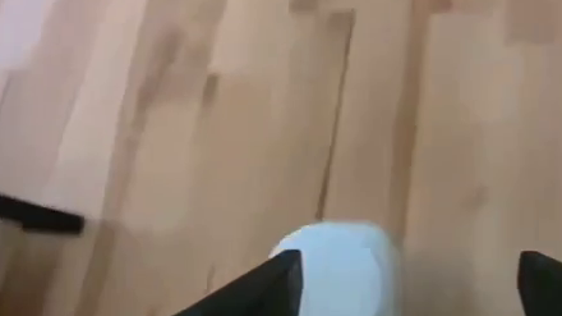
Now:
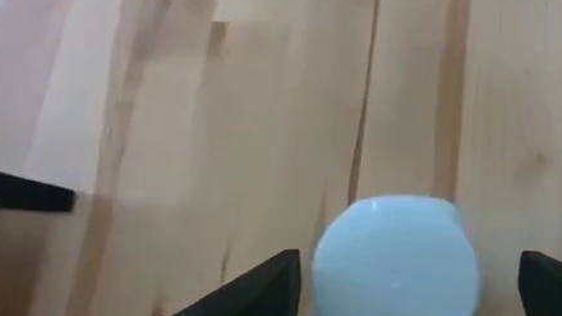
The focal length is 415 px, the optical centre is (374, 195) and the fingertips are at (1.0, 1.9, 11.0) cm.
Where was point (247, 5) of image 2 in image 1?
[237, 61]
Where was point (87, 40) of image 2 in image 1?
[102, 86]
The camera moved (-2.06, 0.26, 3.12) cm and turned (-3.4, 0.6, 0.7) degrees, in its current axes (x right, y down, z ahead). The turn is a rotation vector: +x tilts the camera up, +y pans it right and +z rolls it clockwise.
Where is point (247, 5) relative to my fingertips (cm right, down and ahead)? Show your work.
Match in image 1: (237, 61)
Lens distortion: small
Without the rotation = (237, 61) rotated by (3.4, -0.6, -0.7) degrees = (227, 34)
Shift in y = 34 - 5 = 29 px
Pixels from centre = 34 - 195 = -161 px
Depth = (focal length × move down - pixels from centre × move ahead) / shift = (415 × 0.26 - (-161) × 3.12) / 29 = (107.9 - (-502.32)) / 29 = 610.22 / 29 = 21.0 cm
Right of the camera = (x - centre x) × depth / focal length = (247 - 374) × 21.0 / 415 = -6.4 cm
Down from the camera = (y - centre y) × depth / focal length = (5 - 195) × 21.0 / 415 = -9.6 cm
From the fingertips = (right, down, depth) - fingertips = (-6.4, -9.6, 21.0) - (1.0, 1.9, 11.0) = (-7.4, -11.5, 10.0) cm
Is that point where the fingertips would close? no
